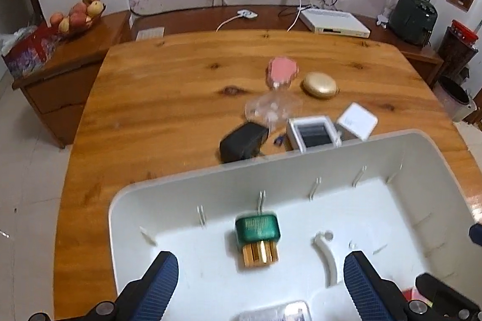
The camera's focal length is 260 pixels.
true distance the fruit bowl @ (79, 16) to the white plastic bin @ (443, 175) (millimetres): 1196
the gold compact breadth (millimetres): 54
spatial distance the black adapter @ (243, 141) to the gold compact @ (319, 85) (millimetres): 166
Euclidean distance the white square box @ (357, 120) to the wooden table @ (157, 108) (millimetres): 269
